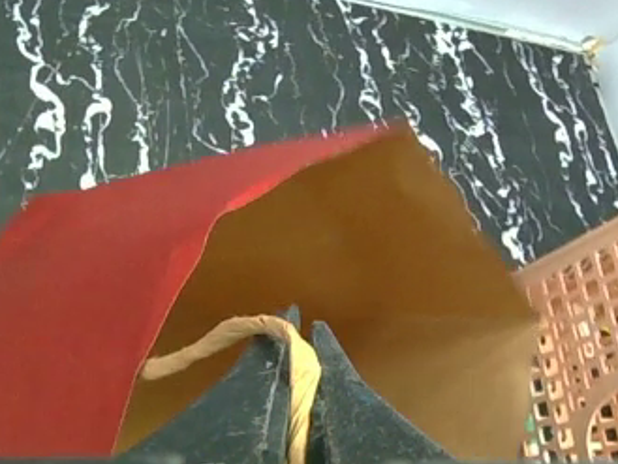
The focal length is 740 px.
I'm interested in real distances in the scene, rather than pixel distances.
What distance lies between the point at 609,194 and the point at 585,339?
349 mm

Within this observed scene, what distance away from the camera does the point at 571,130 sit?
91.4 cm

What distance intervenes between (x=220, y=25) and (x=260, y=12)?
0.175 feet

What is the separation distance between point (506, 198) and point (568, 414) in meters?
0.270

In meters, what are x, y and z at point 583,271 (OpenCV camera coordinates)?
(0.230, 0.033, 0.616)

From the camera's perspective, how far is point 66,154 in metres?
0.575

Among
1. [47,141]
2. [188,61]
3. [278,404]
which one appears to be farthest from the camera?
[188,61]

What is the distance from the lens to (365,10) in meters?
0.821

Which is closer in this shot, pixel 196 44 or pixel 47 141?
pixel 47 141

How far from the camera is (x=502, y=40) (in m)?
0.922

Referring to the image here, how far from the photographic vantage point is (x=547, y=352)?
638 mm

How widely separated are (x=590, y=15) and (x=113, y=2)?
2.089 ft

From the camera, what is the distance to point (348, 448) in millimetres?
81

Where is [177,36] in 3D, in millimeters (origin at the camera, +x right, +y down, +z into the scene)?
(-121, -179, 677)

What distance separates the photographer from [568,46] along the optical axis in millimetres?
990

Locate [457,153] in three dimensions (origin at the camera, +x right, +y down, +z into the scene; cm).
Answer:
(16.0, -8.5, 79.5)

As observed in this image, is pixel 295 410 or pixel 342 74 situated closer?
pixel 295 410

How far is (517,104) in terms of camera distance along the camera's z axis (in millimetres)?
882

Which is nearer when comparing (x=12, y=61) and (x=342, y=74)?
(x=12, y=61)

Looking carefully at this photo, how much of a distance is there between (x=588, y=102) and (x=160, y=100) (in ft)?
1.939

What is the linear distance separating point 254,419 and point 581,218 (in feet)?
2.706

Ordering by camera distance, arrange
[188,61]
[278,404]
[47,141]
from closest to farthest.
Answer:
[278,404] → [47,141] → [188,61]

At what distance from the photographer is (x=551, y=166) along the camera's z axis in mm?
863
